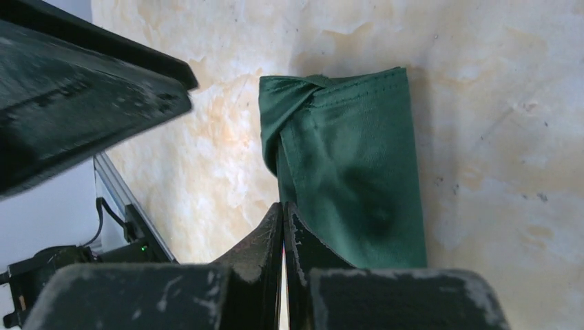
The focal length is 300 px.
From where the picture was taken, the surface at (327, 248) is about 8.9 centimeters away.
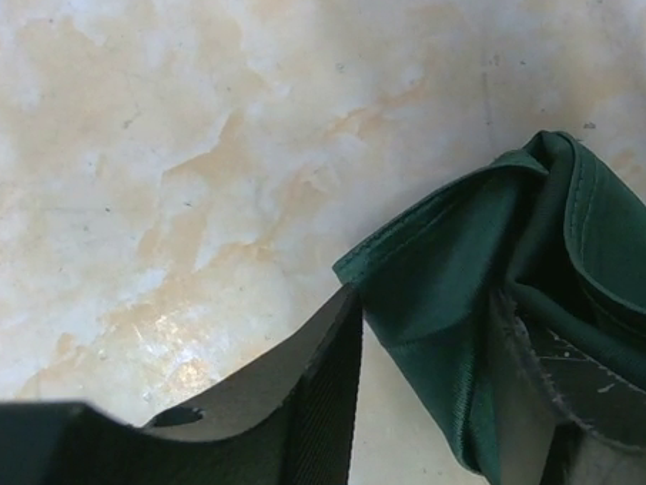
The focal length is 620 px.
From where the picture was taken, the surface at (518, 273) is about 13.7 centimeters away.
